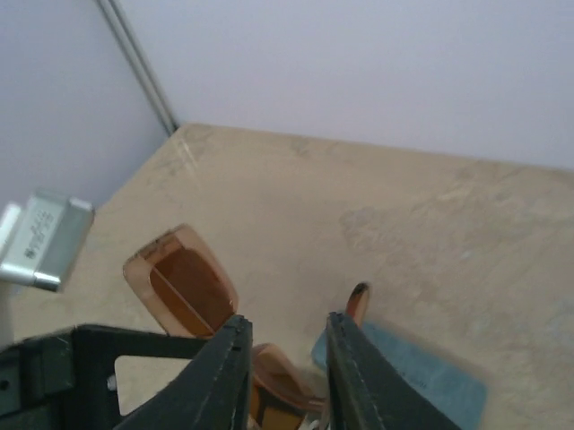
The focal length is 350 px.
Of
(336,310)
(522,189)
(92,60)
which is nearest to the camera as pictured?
(336,310)

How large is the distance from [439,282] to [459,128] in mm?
250

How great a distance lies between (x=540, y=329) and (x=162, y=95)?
77.3 centimetres

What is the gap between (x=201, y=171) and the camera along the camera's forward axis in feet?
2.22

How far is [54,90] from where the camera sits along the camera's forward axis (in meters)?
0.59

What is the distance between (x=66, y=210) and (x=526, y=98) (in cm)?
53.6

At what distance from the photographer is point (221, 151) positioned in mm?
707

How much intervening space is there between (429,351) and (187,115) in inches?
26.41

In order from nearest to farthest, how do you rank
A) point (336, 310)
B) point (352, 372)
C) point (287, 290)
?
1. point (352, 372)
2. point (336, 310)
3. point (287, 290)

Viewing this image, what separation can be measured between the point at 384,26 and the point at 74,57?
0.52 metres

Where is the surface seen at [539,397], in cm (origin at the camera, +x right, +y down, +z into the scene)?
(24.2, 17.7, 33.3)

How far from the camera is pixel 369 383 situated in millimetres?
62

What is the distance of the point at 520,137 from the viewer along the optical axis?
19.77 inches

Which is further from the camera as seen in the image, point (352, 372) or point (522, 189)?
point (522, 189)

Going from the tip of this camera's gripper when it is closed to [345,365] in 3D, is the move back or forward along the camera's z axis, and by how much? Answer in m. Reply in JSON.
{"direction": "back", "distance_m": 0.024}

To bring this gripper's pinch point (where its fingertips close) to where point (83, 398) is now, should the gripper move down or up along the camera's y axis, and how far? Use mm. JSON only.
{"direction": "down", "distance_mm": 40}

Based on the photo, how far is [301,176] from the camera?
0.61 metres

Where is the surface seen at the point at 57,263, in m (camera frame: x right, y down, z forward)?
(-0.099, 0.022, 0.151)

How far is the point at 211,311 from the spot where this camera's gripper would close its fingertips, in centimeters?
10.9

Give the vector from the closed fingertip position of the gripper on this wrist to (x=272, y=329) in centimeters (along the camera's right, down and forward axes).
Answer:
(-1.9, 11.0, 33.9)

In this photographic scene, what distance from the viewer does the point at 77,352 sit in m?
0.14

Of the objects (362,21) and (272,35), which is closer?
(362,21)

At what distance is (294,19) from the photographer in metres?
0.51

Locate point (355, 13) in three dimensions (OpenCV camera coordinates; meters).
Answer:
(0.092, -0.268, 0.469)

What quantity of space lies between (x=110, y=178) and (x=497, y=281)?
0.70 metres

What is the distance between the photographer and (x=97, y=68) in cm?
64.5

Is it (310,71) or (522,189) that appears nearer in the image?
(522,189)
